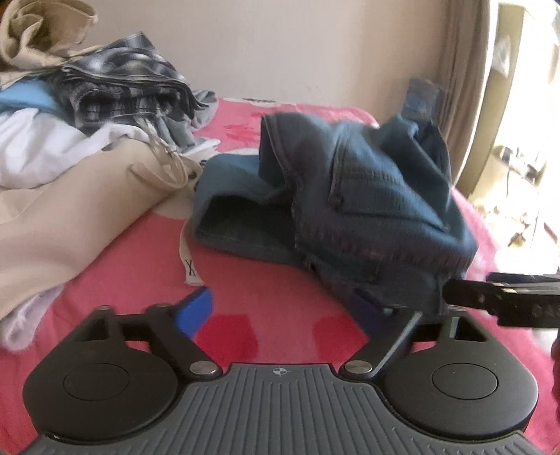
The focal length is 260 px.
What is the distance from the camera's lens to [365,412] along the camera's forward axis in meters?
0.046

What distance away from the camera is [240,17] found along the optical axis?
1144mm

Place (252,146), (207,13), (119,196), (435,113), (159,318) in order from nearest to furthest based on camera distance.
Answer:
(159,318) < (119,196) < (252,146) < (207,13) < (435,113)

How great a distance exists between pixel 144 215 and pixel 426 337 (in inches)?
10.71

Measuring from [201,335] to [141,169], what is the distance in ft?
0.581

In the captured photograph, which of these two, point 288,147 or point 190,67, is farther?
point 190,67

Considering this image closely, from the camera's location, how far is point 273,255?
242mm

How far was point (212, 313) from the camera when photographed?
0.626 feet

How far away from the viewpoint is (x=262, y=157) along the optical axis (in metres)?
0.232

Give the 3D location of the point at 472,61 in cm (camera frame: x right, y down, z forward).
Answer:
(112.2, -99.4, 98.3)

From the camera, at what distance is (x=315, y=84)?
1.438m

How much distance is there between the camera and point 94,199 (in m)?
0.190

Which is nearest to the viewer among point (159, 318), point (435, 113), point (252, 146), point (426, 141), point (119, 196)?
point (159, 318)

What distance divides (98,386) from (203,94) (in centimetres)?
61.9

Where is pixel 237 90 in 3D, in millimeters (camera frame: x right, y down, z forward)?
(-275, -862, 1438)

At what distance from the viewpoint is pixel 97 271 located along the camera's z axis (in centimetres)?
18.8

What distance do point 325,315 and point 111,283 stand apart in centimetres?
18.4

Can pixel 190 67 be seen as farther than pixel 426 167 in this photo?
Yes

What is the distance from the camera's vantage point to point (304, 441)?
39 millimetres

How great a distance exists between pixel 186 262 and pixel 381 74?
172.0 centimetres

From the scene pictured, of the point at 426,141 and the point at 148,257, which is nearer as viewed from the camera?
the point at 148,257

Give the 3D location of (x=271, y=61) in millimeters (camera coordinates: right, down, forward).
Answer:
(-62, -1009, 1335)

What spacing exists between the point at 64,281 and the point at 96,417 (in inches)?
7.46
